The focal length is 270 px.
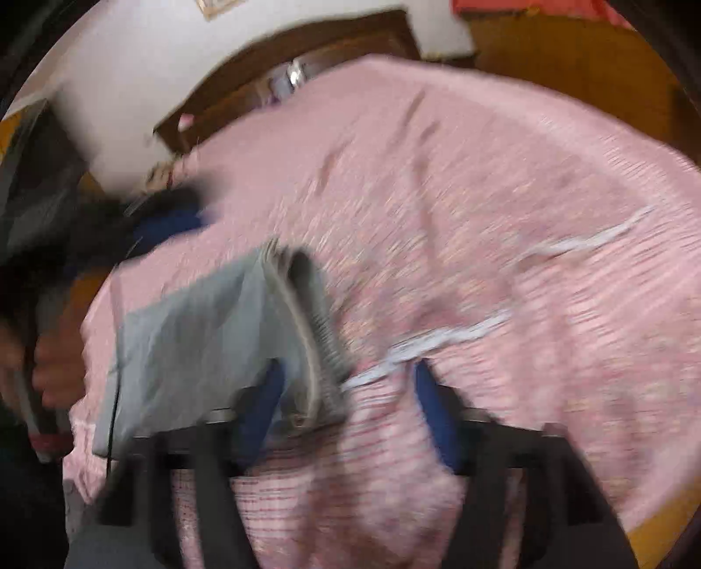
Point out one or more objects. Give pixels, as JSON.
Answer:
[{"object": "pants", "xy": [197, 333]}, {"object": "headboard", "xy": [285, 57]}]

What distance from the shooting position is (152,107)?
53.58 inches

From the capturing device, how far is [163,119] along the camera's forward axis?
1.45 metres

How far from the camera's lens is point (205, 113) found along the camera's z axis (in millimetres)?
1508

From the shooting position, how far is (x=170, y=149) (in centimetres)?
165.4

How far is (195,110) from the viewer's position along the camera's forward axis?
1.47 metres
